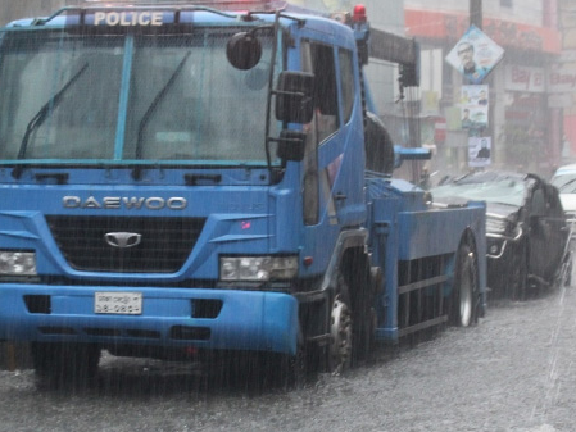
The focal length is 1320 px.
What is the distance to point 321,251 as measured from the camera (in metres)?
8.80

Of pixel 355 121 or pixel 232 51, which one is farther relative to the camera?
pixel 355 121

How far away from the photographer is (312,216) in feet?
28.3

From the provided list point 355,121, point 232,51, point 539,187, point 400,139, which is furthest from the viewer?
point 539,187

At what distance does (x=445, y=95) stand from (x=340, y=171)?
5982 cm

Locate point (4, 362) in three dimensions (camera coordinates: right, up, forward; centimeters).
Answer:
(-221, -114, 1028)

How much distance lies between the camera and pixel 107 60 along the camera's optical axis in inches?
340

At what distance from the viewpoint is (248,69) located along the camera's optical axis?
8.38 metres

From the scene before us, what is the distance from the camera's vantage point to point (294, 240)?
831cm

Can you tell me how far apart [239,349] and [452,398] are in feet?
4.74

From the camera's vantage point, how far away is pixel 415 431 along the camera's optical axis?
24.3 ft

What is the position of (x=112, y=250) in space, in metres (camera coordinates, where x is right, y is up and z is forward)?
(-1.11, -0.22, 8.35)

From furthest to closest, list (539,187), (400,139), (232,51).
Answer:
(539,187)
(400,139)
(232,51)

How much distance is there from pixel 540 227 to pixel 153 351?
9.18m

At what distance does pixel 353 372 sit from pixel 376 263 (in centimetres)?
96

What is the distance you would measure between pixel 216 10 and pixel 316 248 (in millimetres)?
1681

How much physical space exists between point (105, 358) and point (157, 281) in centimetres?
313

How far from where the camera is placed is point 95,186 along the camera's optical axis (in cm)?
837

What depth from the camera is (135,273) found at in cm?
829

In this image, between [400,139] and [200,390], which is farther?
[400,139]

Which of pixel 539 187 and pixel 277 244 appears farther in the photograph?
pixel 539 187

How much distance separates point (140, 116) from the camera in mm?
8460

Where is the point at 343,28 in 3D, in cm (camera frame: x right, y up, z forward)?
(40, 137, 966)
